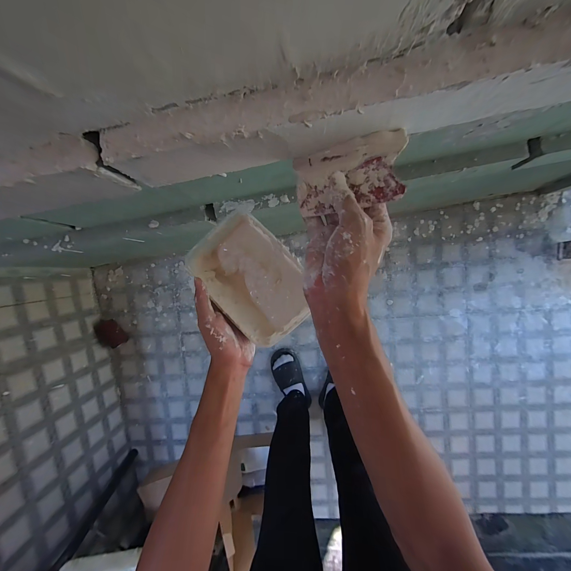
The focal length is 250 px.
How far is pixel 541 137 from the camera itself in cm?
45.0

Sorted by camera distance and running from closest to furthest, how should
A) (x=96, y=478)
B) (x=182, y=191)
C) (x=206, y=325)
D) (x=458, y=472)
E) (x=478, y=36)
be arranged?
(x=478, y=36) < (x=206, y=325) < (x=182, y=191) < (x=96, y=478) < (x=458, y=472)

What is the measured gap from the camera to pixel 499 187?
0.916 m

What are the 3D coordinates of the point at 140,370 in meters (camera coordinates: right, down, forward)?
(-0.643, 0.378, 1.121)

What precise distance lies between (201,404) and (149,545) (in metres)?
0.138

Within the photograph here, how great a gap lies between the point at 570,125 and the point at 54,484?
61.49 inches

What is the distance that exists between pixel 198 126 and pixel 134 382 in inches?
47.80

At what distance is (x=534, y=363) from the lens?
3.285 feet

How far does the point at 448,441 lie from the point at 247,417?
33.24 inches

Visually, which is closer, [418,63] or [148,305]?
[418,63]

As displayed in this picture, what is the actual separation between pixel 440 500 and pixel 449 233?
99.0 centimetres

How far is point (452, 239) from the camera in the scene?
0.987m

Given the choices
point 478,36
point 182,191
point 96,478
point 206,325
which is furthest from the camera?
point 96,478

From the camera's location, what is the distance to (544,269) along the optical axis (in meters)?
0.971

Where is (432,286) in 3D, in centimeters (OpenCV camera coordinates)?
(58.9, 0.5, 101.6)

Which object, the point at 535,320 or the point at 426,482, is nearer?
the point at 426,482

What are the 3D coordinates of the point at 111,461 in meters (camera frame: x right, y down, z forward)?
(-0.708, 0.715, 1.032)

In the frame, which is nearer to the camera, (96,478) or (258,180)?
(258,180)

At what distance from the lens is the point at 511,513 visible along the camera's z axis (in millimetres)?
1021

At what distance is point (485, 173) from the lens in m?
0.896

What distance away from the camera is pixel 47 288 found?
0.903m

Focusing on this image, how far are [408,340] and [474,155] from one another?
76.7 centimetres

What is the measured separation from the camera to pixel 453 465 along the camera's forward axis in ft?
3.493
